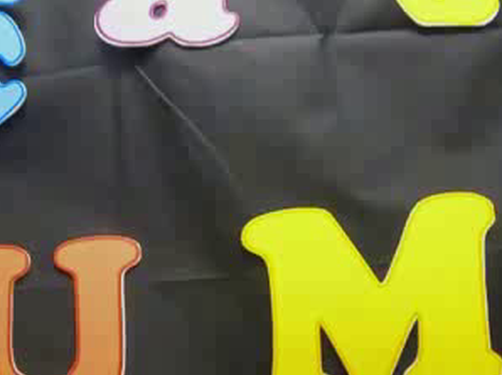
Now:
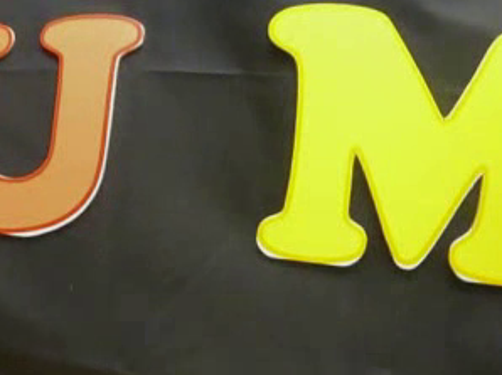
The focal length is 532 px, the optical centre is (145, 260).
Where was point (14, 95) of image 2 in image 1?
[36, 309]
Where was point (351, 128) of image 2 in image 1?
[313, 306]
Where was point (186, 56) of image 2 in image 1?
[177, 265]
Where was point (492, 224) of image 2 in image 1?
[432, 352]
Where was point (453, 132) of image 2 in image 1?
[390, 292]
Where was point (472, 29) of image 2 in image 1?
[392, 206]
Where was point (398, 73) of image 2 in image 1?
[342, 256]
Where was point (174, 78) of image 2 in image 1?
[170, 285]
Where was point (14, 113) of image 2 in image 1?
[38, 325]
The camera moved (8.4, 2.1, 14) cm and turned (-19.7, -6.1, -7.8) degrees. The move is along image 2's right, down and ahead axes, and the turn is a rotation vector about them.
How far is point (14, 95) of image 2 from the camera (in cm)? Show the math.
Same point in image 1: (36, 309)
Lens distortion: too large to triangulate
Estimated depth: about 57.0 cm
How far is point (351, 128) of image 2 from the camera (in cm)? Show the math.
Same point in image 1: (313, 306)
Lens distortion: too large to triangulate
Estimated depth: about 44.3 cm
